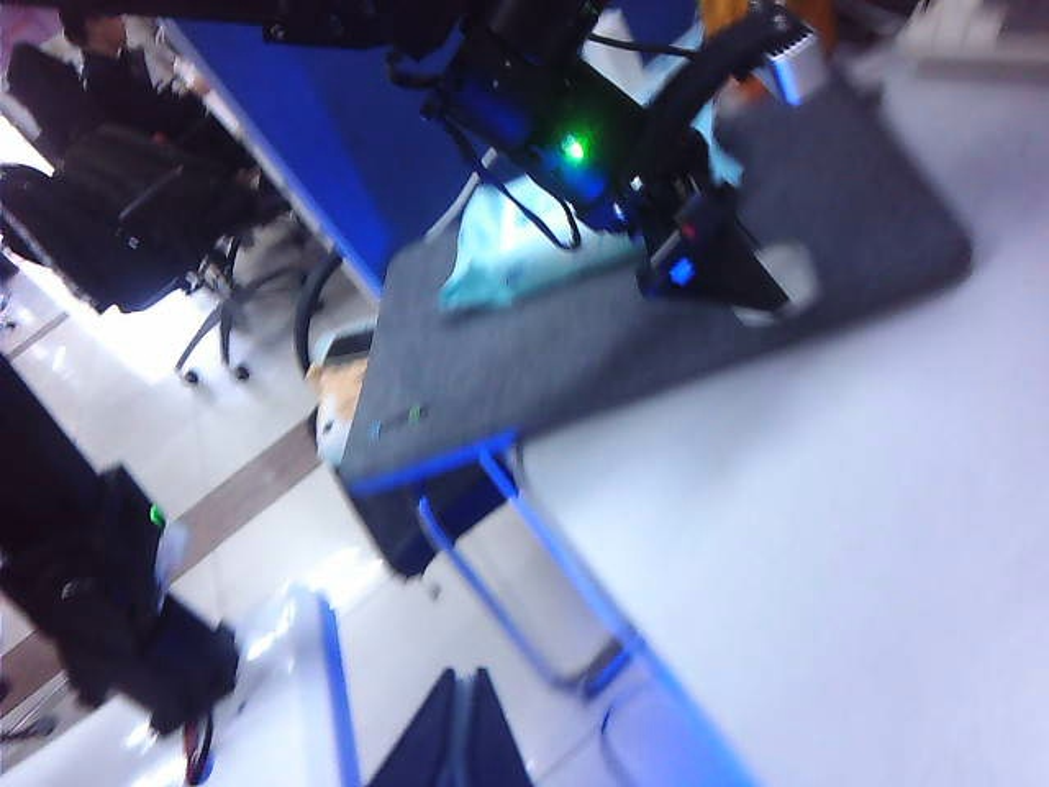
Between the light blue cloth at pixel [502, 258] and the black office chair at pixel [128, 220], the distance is 2350 mm.
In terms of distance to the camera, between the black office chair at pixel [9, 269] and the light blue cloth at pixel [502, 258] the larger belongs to the black office chair.
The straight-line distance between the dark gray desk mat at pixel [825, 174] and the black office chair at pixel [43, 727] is 2203 mm.
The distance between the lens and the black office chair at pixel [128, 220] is 2449 mm.
